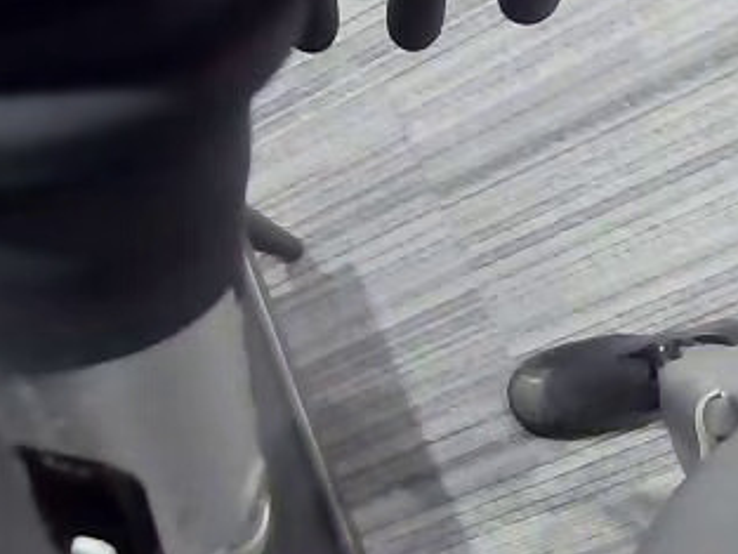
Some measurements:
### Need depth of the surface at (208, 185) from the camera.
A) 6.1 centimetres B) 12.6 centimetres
A) 6.1 centimetres

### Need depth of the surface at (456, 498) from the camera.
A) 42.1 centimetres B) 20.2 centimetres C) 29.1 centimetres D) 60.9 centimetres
D) 60.9 centimetres

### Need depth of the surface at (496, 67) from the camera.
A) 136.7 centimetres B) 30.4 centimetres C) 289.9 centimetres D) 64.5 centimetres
D) 64.5 centimetres

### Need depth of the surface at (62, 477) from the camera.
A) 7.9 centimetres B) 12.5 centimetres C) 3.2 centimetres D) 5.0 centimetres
A) 7.9 centimetres

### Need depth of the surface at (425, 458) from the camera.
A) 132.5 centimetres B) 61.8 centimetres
B) 61.8 centimetres

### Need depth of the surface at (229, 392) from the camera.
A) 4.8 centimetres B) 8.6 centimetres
B) 8.6 centimetres

